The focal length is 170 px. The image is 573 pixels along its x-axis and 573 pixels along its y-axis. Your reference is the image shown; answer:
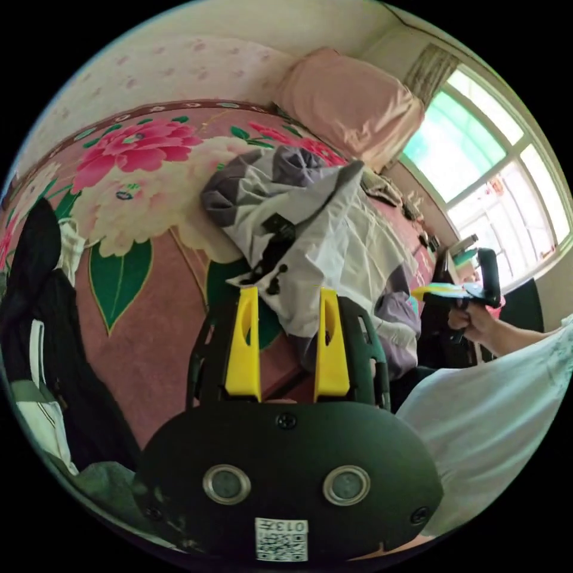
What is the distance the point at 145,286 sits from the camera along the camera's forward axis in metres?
0.21

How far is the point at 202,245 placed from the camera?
0.28 metres

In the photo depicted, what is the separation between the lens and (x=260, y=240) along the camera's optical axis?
0.28 meters

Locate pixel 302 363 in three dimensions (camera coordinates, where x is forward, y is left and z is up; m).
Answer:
(0.263, -0.023, -0.119)

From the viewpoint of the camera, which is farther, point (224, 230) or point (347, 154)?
point (347, 154)

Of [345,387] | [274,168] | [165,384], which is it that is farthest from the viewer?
[274,168]

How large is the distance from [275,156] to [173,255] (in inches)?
13.34

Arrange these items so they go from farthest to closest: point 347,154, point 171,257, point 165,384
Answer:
1. point 347,154
2. point 171,257
3. point 165,384

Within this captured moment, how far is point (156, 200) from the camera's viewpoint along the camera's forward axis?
0.28 m

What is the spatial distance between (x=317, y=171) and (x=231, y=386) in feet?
1.67

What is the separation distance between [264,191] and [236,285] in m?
0.23

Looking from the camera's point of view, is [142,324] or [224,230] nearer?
[142,324]

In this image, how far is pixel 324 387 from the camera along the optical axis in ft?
0.20

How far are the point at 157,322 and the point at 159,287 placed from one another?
0.06 m

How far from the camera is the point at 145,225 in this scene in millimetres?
247

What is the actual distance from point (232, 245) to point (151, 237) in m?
0.16

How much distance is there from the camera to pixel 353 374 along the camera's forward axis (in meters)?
0.07

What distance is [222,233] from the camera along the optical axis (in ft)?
1.03

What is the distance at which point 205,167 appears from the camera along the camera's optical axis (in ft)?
1.23

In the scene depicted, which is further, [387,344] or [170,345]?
[387,344]

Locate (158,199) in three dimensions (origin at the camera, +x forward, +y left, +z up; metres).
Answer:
(0.280, 0.297, 0.210)

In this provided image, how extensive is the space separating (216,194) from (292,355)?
350 mm

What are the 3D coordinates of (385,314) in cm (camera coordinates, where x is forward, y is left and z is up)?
(36.3, -23.4, -5.7)
